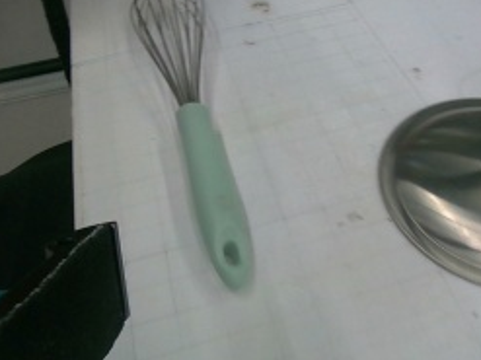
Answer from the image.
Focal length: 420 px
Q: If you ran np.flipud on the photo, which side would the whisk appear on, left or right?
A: left
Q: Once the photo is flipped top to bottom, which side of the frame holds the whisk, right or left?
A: left
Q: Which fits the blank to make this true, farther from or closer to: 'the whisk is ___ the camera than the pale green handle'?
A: farther from
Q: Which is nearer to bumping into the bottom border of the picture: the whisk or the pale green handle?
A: the pale green handle
